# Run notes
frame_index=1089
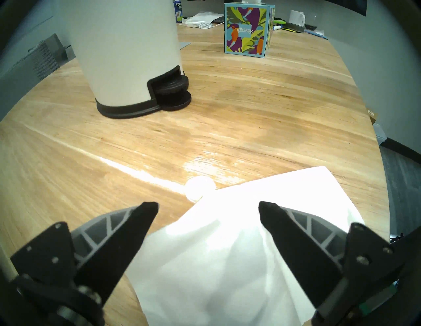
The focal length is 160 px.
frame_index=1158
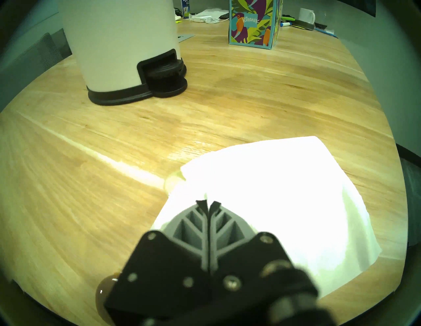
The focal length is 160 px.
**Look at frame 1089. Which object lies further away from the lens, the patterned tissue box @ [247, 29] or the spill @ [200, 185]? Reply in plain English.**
That's the patterned tissue box.

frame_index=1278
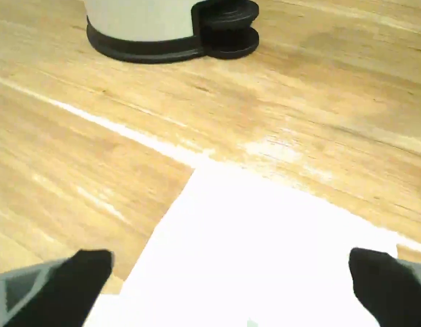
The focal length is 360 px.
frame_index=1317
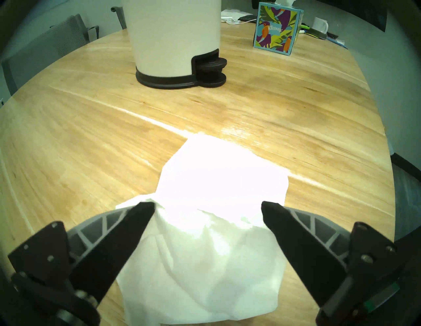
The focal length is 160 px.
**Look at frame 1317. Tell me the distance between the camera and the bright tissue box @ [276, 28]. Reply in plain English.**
37 cm.

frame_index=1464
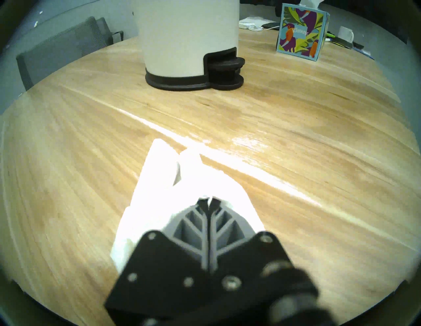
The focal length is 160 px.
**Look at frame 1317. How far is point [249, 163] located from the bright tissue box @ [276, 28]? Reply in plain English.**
44 cm or so.

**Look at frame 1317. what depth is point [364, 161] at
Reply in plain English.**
About 18 cm from the camera.

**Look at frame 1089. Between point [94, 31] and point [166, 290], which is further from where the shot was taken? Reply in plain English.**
Probably point [94, 31].

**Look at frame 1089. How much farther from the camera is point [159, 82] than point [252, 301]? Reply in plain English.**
Something like 13 cm.

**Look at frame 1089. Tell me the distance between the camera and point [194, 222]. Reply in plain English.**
It's 14 cm away.

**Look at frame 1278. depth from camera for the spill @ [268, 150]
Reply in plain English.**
About 25 cm from the camera.

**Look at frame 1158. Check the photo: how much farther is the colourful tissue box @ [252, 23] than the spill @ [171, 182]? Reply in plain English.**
Roughly 19 cm.

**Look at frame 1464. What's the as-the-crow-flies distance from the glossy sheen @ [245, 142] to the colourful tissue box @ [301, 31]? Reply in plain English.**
Estimated: 39 cm.

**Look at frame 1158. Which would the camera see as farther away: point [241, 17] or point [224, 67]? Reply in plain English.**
Point [241, 17] lies farther out.

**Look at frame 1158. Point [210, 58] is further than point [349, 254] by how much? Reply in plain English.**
23 cm, approximately.

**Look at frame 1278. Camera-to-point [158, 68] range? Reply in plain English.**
Somewhere near 33 cm.

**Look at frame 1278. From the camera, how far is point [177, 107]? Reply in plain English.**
The camera is 29 cm from point [177, 107].

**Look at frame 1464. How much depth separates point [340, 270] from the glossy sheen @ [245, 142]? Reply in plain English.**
Close to 8 cm.

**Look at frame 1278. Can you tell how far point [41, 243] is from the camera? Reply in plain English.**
The camera is 21 cm from point [41, 243].

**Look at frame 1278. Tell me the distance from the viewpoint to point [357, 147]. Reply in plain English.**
It's roughly 25 cm from the lens.

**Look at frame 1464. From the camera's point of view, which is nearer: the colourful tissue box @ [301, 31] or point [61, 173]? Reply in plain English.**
Point [61, 173] sits closer.

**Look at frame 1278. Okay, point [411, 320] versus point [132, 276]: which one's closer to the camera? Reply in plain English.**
Point [411, 320], I think.

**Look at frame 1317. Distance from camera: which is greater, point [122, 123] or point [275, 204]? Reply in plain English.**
Point [122, 123], I'd say.

